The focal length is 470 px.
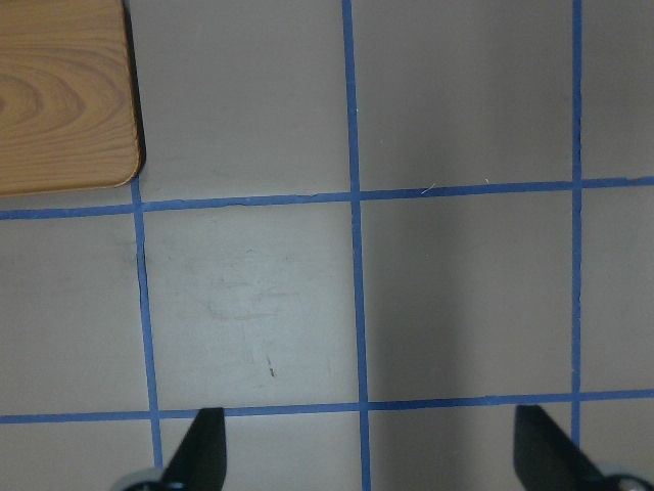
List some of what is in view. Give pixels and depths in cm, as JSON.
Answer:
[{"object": "tray", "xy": [61, 92], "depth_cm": 51.1}]

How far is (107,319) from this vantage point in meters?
0.537

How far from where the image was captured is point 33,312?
1.764ft

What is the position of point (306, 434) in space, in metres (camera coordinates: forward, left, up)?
(0.545, 0.029, -0.218)

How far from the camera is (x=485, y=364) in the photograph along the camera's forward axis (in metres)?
0.534

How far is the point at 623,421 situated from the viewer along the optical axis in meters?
0.537

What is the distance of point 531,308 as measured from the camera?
527 millimetres

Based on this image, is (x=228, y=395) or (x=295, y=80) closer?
(x=295, y=80)

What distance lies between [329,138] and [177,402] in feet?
1.137

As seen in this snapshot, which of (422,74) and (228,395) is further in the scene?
(228,395)

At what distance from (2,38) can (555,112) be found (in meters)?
0.602

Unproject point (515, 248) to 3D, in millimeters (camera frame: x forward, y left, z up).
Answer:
(521, -203, -4)

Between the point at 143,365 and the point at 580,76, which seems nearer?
the point at 580,76

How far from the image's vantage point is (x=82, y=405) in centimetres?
54.7

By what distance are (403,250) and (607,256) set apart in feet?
0.739

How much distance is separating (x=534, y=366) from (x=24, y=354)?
584 mm

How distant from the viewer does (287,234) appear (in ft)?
1.721

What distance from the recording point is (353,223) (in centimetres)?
52.2
